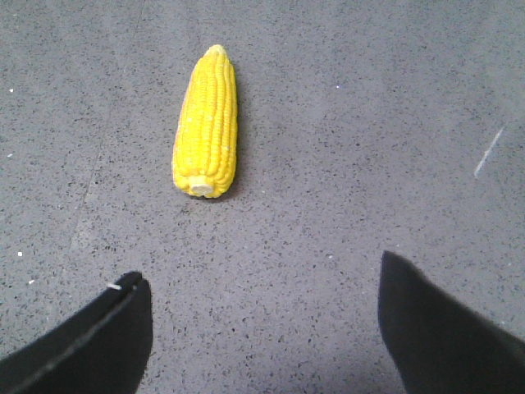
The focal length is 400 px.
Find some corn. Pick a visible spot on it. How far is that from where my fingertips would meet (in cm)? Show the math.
Where the fingertips would meet: pixel (270, 298), depth: about 11.7 cm
Corn: pixel (203, 164), depth: about 30.8 cm
Forward = object depth - fingertip depth = 30.8 - 11.7 = 19.1 cm
Right of the fingertips: about -4.6 cm
Down from the fingertips: about -4.9 cm
Distance = sqrt(forward^2 + right^2 + down^2) = sqrt(19.1^2 + (-4.6)^2 + (-4.9)^2) = 20.2 cm
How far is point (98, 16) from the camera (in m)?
0.50
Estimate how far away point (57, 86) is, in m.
0.42
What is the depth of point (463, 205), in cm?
33.5
